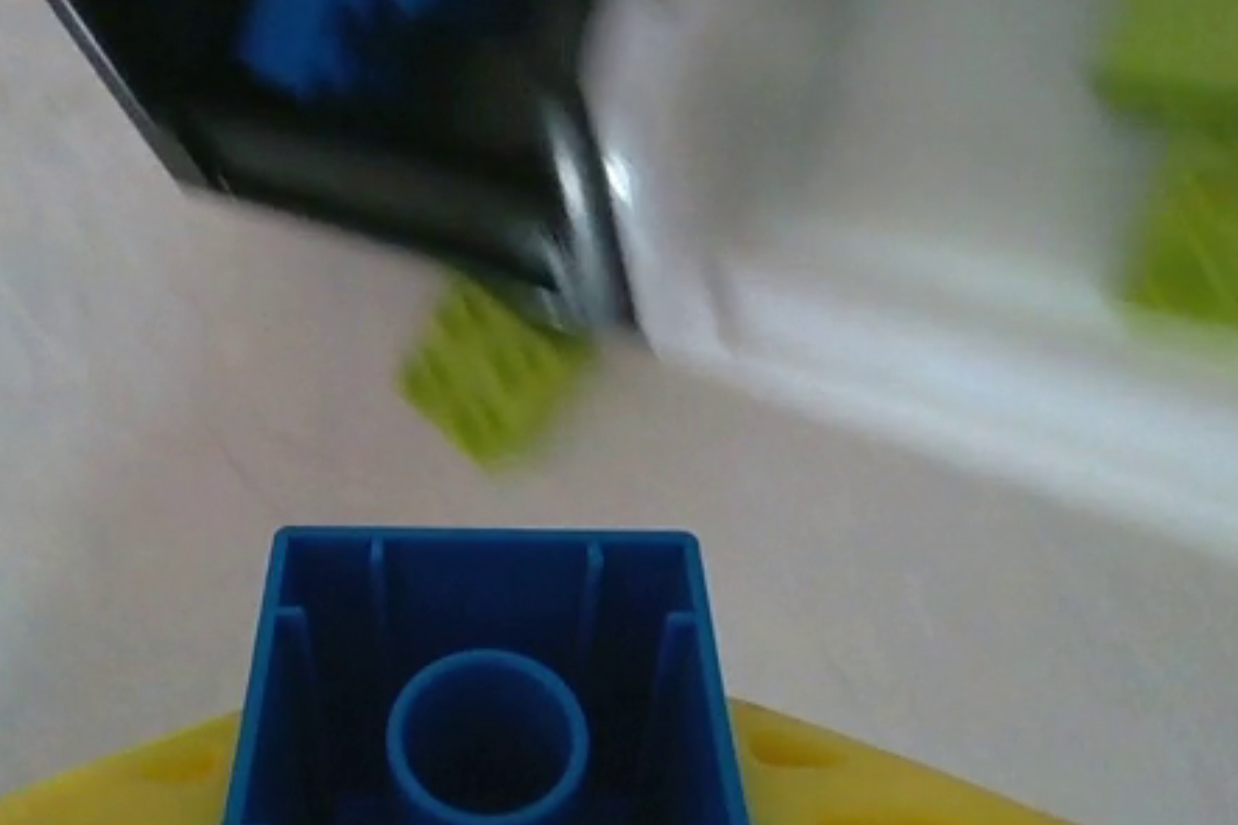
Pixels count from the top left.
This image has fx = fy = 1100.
> To reach the small green lego located at 490,376, which is stationary, would the blue lego located at 560,725 move closer to the camera or farther from the camera?
Farther.
> Is the small green lego located at 490,376 too wide for a parallel gripper with a 1.5 cm stroke? Yes or no?
Yes.
> To bring the small green lego located at 490,376 over to the blue lego located at 560,725, does the robot need to move it down or up in the image?
Down.
